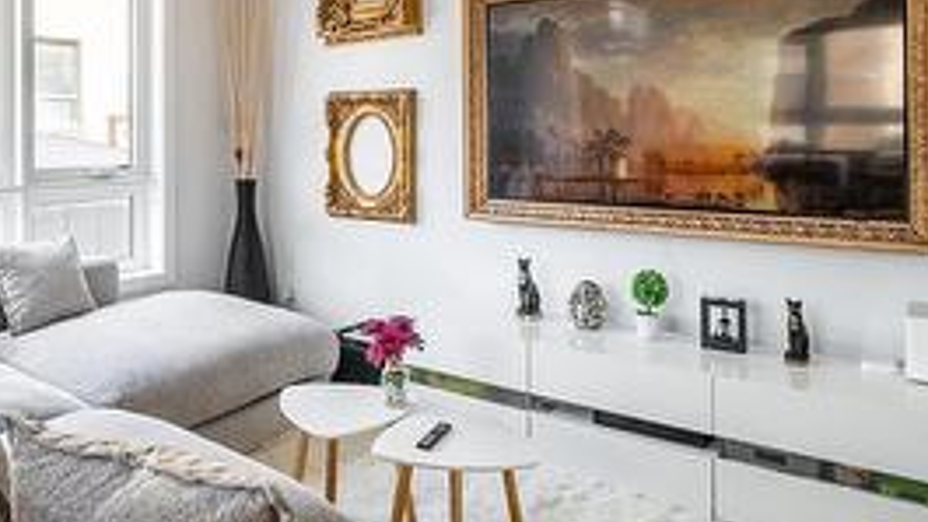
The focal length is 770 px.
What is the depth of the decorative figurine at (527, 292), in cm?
320.3
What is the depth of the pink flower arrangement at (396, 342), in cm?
245.1
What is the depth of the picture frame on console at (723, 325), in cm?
273.6
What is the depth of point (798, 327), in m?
2.598
